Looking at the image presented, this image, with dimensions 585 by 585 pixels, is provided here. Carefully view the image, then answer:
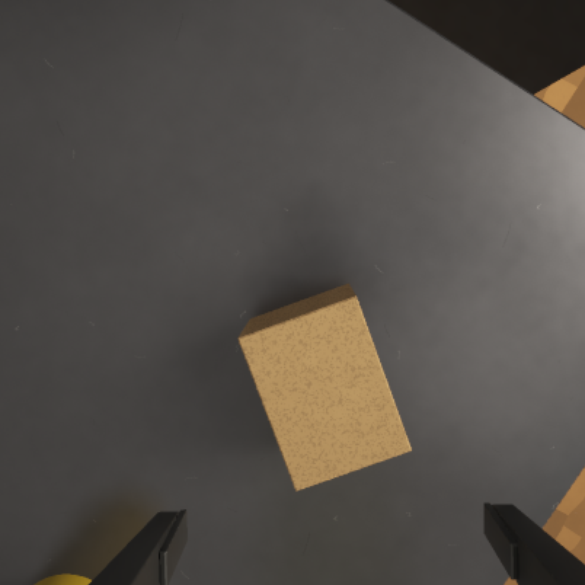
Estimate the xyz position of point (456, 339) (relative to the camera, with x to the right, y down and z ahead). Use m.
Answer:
(0.101, 0.029, 0.300)

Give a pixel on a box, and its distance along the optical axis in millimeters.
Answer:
(323, 387), 254 millimeters

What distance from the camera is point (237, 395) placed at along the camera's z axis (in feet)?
1.019

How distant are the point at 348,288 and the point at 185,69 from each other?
160 millimetres

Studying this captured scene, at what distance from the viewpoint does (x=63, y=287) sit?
0.305m

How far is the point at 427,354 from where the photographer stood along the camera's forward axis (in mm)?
302

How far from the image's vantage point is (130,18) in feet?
0.920

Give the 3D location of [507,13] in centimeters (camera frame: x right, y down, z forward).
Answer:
(33.8, -43.7, 73.0)

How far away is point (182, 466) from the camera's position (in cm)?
31.9

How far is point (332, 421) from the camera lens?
0.842ft

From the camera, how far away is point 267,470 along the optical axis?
31.7 cm

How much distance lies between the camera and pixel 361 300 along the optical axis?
0.299 metres

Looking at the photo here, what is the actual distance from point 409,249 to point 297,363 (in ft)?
0.329
